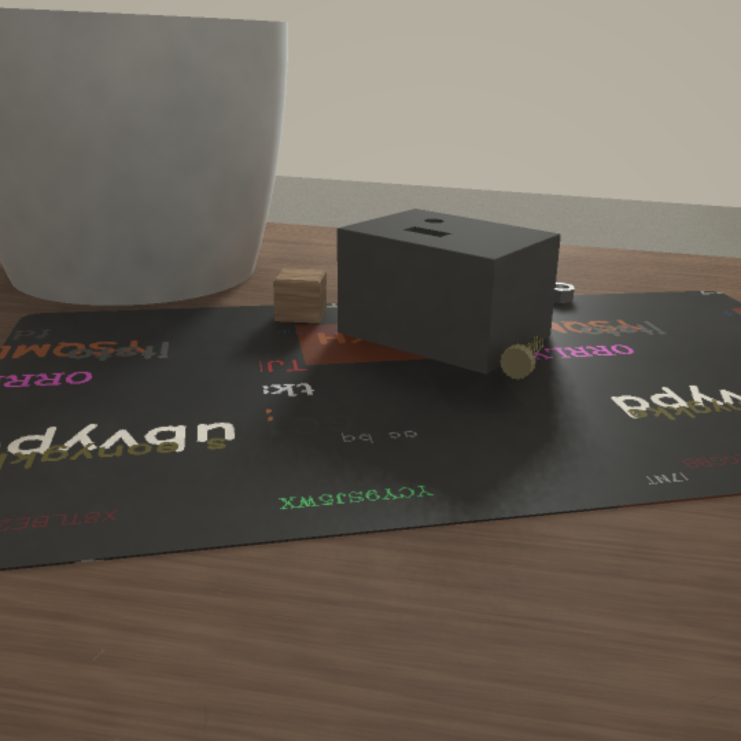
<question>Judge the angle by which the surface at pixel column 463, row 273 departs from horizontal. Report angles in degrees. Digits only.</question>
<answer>90</answer>
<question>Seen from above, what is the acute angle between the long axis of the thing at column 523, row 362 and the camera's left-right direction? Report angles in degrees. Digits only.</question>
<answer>61</answer>
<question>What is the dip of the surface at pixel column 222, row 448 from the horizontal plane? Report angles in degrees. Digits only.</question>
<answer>0</answer>
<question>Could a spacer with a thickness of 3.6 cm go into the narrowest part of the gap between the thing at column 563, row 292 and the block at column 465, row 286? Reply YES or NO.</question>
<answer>YES.</answer>
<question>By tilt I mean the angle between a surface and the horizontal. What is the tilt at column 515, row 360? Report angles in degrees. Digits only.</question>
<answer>90</answer>
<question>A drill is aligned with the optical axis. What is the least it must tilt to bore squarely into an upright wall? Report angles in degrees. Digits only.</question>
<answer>22</answer>
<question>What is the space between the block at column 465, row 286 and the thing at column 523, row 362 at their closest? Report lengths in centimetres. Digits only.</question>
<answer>0.6</answer>
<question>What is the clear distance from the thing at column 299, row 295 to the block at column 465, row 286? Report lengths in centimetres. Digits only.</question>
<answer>1.7</answer>
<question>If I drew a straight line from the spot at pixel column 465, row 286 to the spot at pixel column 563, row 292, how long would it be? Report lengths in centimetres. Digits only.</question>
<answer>16.0</answer>
